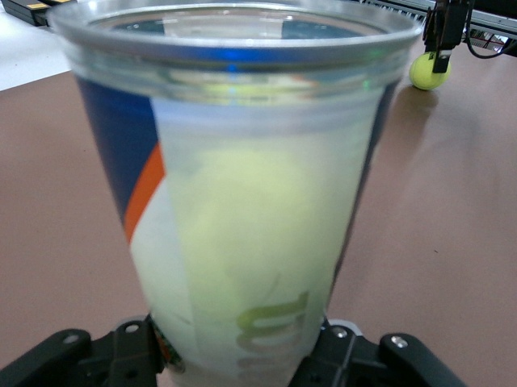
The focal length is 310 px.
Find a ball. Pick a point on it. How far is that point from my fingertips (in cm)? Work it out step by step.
Where the fingertips would meet: pixel (241, 315), depth ≈ 16.4 cm
Ball: pixel (424, 80), depth ≈ 56.5 cm
Forward = object depth - fingertip depth = 56.5 - 16.4 = 40.1 cm
Right of the fingertips ≈ 30.8 cm
Down from the fingertips ≈ -27.5 cm
Total distance = √(forward² + right² + down²) = √(40.1² + 30.8² + (-27.5)²) = 57.6 cm
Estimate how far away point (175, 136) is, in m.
0.071
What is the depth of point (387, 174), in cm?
38.7
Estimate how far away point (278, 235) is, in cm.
8.6
